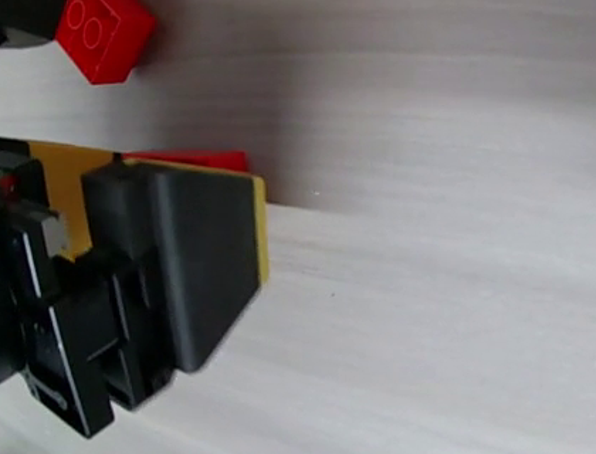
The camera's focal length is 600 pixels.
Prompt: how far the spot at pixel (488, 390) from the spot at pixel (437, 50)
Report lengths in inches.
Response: 4.4 inches

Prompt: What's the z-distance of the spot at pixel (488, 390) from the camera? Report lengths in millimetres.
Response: 185 millimetres

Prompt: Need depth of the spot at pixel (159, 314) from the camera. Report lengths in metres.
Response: 0.158 metres

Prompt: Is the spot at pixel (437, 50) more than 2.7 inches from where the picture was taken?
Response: yep

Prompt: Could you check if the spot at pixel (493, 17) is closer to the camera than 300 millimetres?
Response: yep

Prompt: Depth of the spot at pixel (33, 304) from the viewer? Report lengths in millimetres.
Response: 136 millimetres

